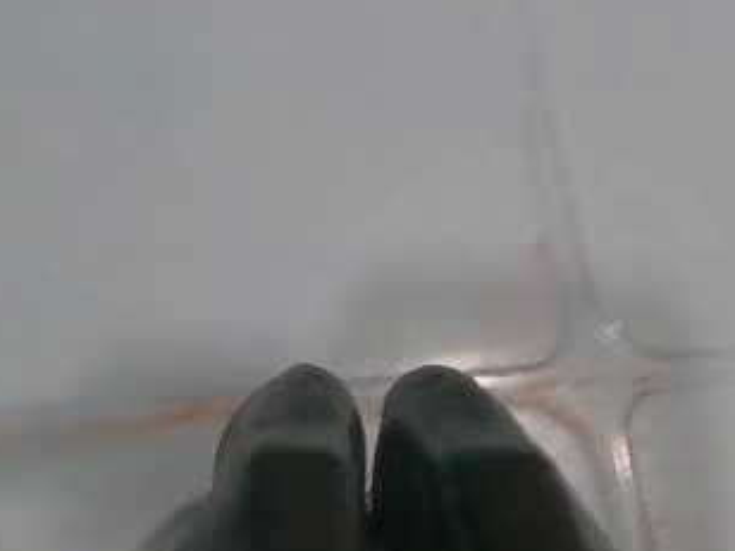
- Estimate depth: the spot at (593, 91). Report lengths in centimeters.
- 17.0 centimeters
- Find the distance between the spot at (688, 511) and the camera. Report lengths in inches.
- 4.8 inches
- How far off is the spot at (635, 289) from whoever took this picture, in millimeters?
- 144 millimeters
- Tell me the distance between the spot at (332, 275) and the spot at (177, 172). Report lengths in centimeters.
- 2.7 centimeters
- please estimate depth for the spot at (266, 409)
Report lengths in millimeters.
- 102 millimeters
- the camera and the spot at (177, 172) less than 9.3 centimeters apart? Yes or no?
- no
